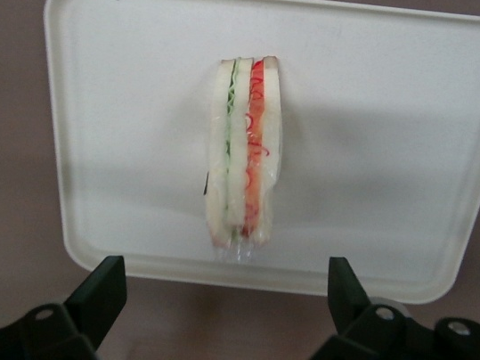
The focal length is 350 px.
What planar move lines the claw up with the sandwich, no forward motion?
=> For the TCP to aim directly at the sandwich, the required in-plane correction is 0.6 cm right and 3.9 cm up.
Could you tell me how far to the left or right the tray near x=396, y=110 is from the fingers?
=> The TCP must translate sideways to align with the tray, by 13.1 cm right.
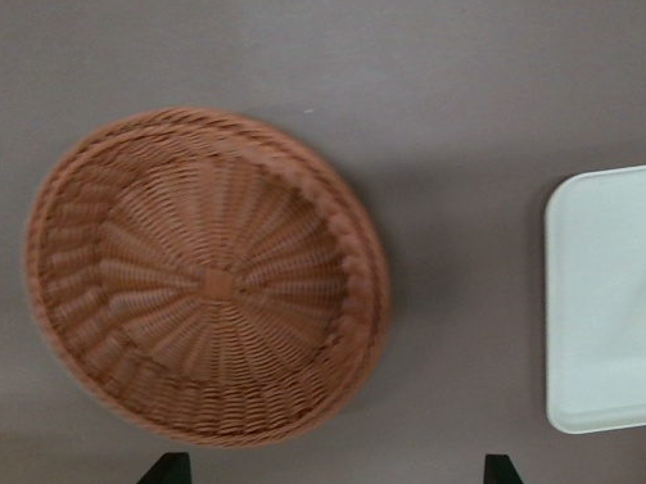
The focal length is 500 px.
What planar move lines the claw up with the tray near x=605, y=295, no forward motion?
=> For the TCP to aim directly at the tray, the required in-plane correction is 22.6 cm right and 0.8 cm up.
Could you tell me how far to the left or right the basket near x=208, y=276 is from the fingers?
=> The TCP must translate sideways to align with the basket, by 13.7 cm left.
